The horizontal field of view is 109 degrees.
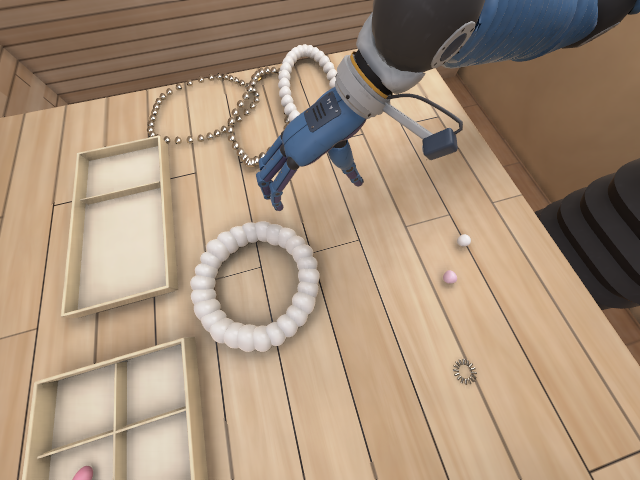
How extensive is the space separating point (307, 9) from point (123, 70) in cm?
90.2

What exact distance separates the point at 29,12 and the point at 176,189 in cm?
114.1

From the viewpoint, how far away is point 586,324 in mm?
365

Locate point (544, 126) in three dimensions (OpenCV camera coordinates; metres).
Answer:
(1.183, -0.598, 1.214)

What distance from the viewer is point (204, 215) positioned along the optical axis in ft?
1.423

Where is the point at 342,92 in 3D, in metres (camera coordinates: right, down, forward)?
(0.022, -0.147, 0.230)

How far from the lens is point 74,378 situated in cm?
33.6

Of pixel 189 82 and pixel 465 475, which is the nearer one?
pixel 465 475

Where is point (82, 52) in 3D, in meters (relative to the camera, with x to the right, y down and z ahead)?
(-1.012, -0.799, 0.981)

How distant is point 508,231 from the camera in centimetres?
42.1

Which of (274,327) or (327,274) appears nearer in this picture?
(274,327)

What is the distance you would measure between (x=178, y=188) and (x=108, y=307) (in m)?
0.234

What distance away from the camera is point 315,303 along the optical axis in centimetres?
37.7

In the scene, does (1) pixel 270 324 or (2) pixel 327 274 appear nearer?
(1) pixel 270 324

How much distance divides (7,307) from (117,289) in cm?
17.9

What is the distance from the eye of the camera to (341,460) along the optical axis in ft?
1.006

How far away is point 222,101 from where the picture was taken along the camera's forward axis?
0.537 m

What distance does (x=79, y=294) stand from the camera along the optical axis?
14.86 inches

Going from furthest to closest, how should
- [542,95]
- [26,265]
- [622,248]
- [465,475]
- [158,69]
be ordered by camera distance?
[542,95], [158,69], [622,248], [26,265], [465,475]

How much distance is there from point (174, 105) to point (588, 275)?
1110 millimetres

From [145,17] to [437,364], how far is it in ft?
5.016

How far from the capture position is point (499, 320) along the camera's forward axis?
36.7cm

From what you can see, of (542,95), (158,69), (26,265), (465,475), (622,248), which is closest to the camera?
(465,475)
